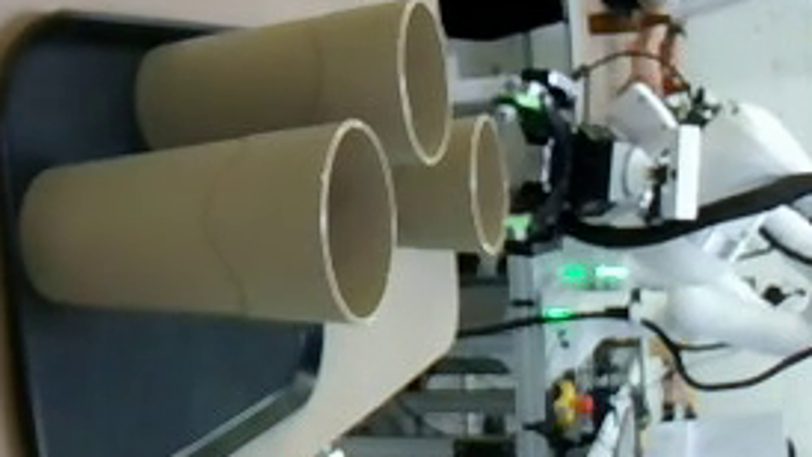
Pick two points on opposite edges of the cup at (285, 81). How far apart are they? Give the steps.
Actual span ≈ 17.0 cm
Edges: (137, 81), (446, 81)
Span in pixels = 446 - 137 = 309 px
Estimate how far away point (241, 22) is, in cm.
71.4
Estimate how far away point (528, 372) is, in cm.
245.0
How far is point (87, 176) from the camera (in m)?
0.474
